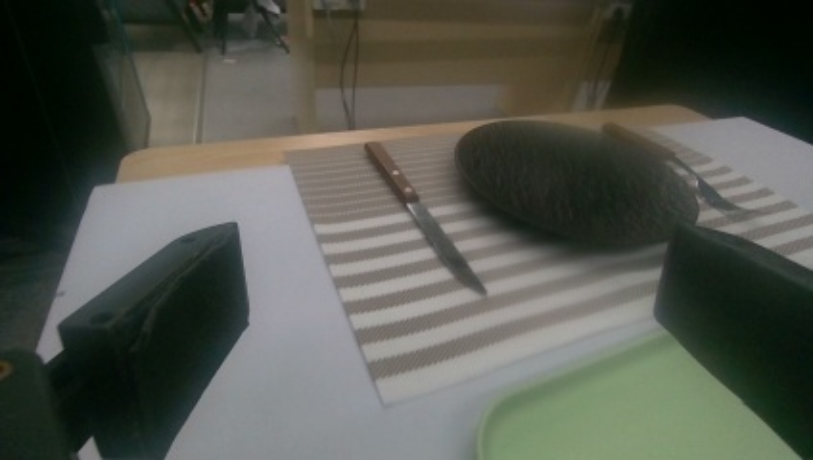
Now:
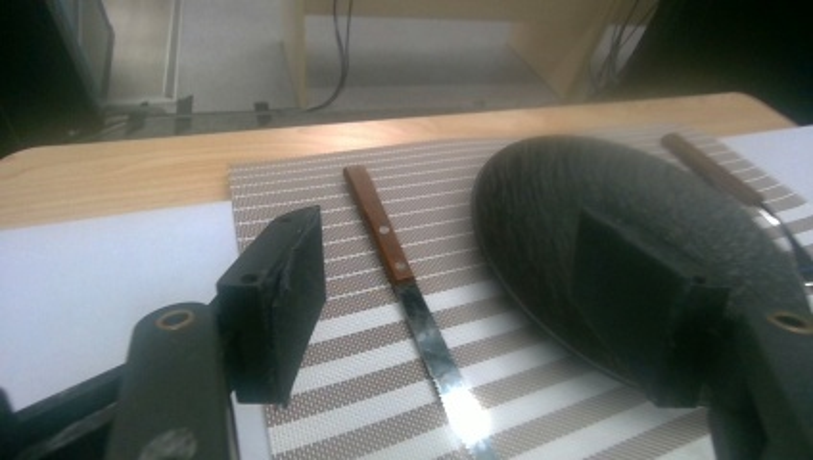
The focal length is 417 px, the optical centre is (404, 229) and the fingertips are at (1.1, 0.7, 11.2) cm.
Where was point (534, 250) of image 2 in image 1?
[499, 178]
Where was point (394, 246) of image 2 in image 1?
[403, 181]
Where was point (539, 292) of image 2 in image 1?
[505, 197]
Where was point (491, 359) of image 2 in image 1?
[475, 238]
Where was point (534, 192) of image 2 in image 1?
[500, 151]
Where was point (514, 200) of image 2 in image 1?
[485, 153]
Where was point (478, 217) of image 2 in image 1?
[460, 162]
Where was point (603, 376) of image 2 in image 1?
[556, 246]
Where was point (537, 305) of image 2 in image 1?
[503, 200]
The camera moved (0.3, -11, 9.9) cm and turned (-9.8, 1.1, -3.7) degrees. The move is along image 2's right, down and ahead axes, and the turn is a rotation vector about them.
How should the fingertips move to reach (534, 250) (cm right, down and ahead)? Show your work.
In image 1: (499, 178)
Lens distortion: small
Corrected for the turn = (499, 178) rotated by (9.8, -1.1, 3.7) degrees = (499, 110)
Parallax in y = 110 - 250 = -140 px
Pixels from centre = 110 - 229 = -119 px
Depth = (focal length * move down - pixels from centre * move ahead) / parallax = (417 * (-11) - (-119) * 9.9) / (-140) = (-4587 - (-1178.1)) / (-140) = -3408.9 / (-140) = 24.3 cm
Right of the camera = (x - centre x) * depth / focal length = (534 - 404) * 24.3 / 417 = 7.6 cm
Down from the camera = (y - centre y) * depth / focal length = (250 - 229) * 24.3 / 417 = 1.2 cm
From the fingertips = (right, down, depth) - fingertips = (7.6, 1.2, 24.3) - (1.1, 0.7, 11.2) = (6.5, 0.5, 13.1) cm
Is that point where the fingertips would close? no
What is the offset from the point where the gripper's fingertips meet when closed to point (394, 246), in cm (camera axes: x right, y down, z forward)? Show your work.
In image 1: (403, 181)
Lens distortion: small
Corrected for the turn = (403, 181) rotated by (9.8, -1.1, 3.7) degrees = (400, 106)
Parallax in y = 106 - 246 = -140 px
Pixels from centre = 106 - 229 = -123 px
Depth = (focal length * move down - pixels from centre * move ahead) / parallax = (417 * (-11) - (-123) * 9.9) / (-140) = (-4587 - (-1217.7)) / (-140) = -3369.3 / (-140) = 24.1 cm
Right of the camera = (x - centre x) * depth / focal length = (394 - 404) * 24.1 / 417 = -0.6 cm
Down from the camera = (y - centre y) * depth / focal length = (246 - 229) * 24.1 / 417 = 1.0 cm
From the fingertips = (right, down, depth) - fingertips = (-0.6, 1.0, 24.1) - (1.1, 0.7, 11.2) = (-1.7, 0.3, 12.9) cm
Is that point where the fingertips would close? no
